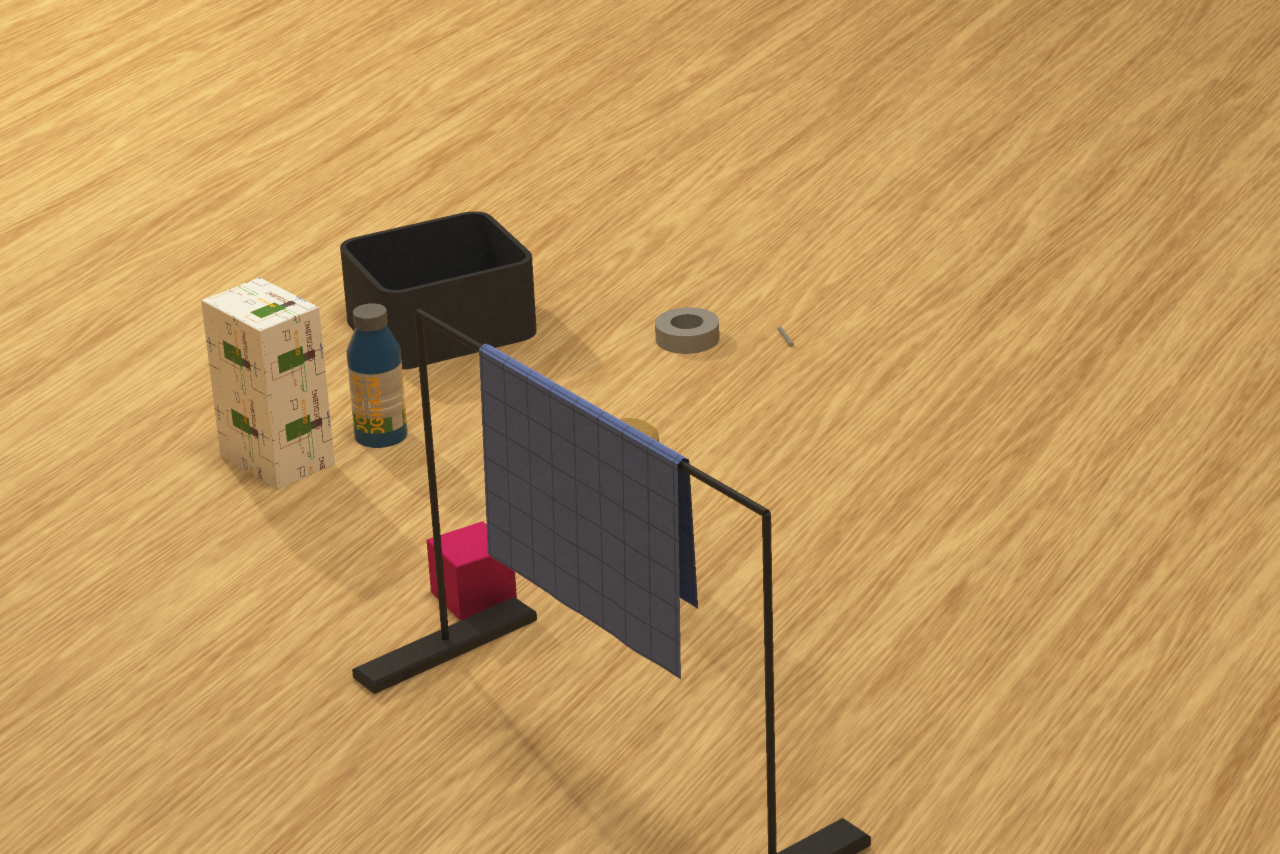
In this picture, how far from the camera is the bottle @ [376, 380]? 8.3 feet.
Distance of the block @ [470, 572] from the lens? 7.5 feet.
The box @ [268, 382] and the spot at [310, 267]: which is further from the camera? The spot at [310, 267].
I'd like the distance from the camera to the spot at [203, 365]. 8.9 feet.
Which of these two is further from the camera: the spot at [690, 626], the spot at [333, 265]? The spot at [333, 265].
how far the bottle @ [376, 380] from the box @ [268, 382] 0.4 feet.
